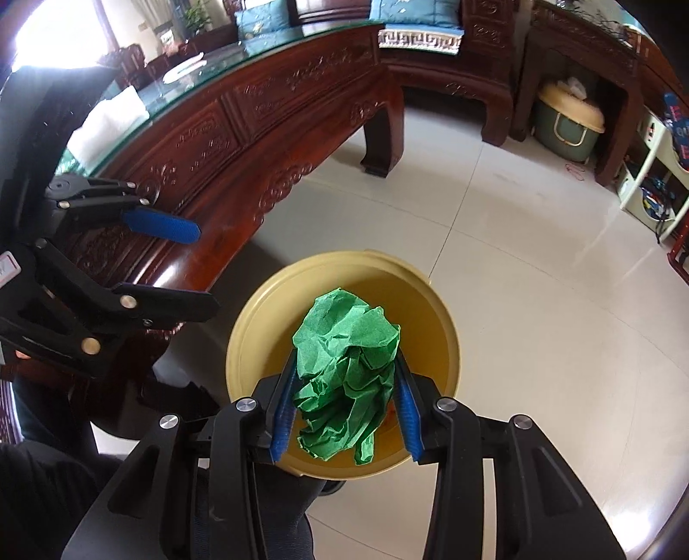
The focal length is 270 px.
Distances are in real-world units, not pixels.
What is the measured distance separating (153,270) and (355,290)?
0.991 ft

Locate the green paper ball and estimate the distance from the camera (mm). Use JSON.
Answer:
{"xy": [345, 379], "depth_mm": 92}

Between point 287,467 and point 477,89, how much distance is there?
1170 millimetres

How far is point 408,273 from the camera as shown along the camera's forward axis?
32.8 centimetres

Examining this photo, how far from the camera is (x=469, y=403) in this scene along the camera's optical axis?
0.48 meters

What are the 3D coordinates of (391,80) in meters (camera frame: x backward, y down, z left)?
(-0.535, -0.559, -0.129)

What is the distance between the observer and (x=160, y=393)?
0.38 meters

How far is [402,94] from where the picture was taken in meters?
0.59

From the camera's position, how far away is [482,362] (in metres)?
0.51

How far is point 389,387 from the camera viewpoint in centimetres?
9.7

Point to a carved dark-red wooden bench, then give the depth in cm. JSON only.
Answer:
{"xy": [241, 125], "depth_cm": 31.4}

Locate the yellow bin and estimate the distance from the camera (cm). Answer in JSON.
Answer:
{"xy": [444, 328], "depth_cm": 29.7}

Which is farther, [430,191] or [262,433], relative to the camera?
[430,191]

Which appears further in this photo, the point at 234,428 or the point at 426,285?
the point at 426,285

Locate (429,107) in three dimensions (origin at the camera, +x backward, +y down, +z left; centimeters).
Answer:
(-102.0, -89.1, -42.7)

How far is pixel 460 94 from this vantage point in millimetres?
728

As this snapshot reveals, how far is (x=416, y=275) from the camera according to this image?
320 mm

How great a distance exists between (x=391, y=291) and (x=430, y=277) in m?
0.29

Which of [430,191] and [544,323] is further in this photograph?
[430,191]

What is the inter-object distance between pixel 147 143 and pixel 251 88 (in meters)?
0.18
